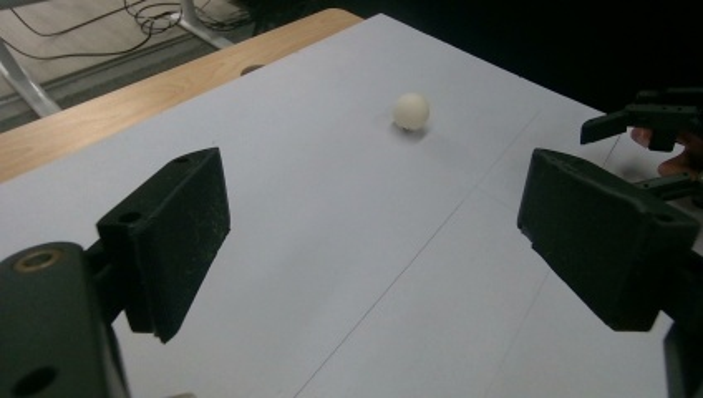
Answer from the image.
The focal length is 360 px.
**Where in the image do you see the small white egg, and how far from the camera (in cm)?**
(410, 110), 37.7 centimetres

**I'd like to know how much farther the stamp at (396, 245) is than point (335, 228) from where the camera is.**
no stamp visible

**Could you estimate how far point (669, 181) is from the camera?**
about 27.7 centimetres

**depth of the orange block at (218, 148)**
orange block not visible

